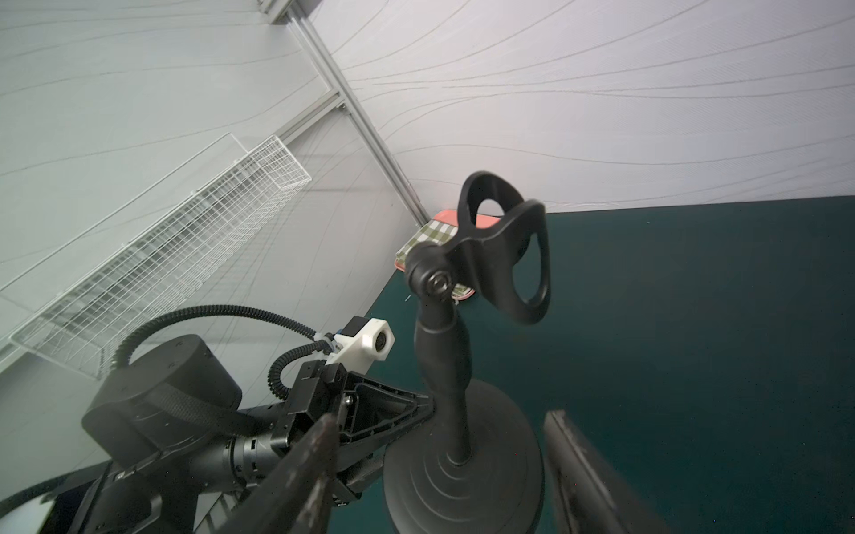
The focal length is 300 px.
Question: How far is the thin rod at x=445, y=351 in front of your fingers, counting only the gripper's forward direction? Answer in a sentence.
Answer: Counting only the direction the gripper points, the thin rod at x=445, y=351 is ahead of the jaw tips by 0.039 m.

